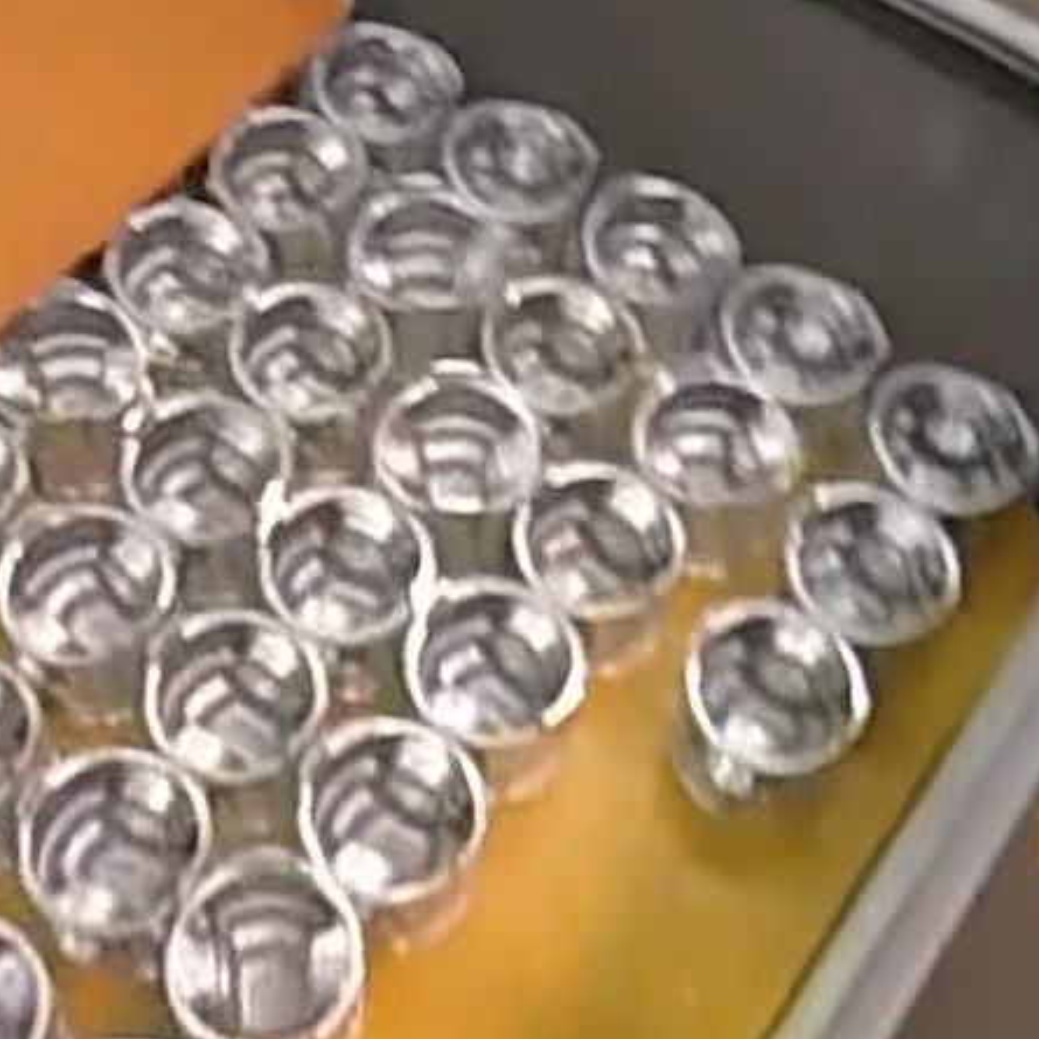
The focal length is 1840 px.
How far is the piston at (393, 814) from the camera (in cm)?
91.0
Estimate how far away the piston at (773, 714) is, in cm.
96.0
